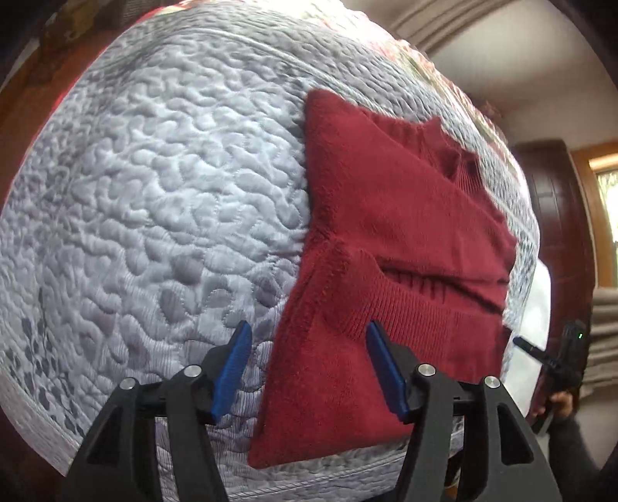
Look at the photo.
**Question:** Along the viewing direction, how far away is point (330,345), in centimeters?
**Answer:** Around 18.2 centimeters

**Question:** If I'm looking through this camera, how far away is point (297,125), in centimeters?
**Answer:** Around 20.4 centimeters

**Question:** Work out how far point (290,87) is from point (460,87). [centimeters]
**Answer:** Around 201.4 centimeters

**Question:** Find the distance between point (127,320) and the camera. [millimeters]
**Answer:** Around 120 millimeters

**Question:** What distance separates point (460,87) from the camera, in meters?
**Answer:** Around 1.209 meters

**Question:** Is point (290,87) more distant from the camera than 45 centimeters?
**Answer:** No

